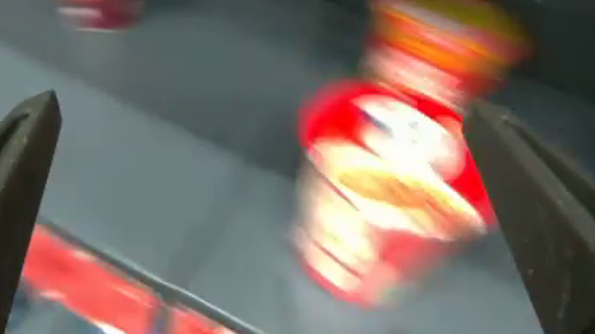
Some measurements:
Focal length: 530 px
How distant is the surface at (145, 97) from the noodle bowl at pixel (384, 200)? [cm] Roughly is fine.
24 cm
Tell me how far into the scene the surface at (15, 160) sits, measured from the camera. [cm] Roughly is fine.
9 cm
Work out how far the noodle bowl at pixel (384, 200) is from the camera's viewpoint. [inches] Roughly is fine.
10 in
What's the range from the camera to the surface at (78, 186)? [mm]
347 mm
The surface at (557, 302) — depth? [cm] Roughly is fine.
10 cm
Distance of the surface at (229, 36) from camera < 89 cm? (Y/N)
Y
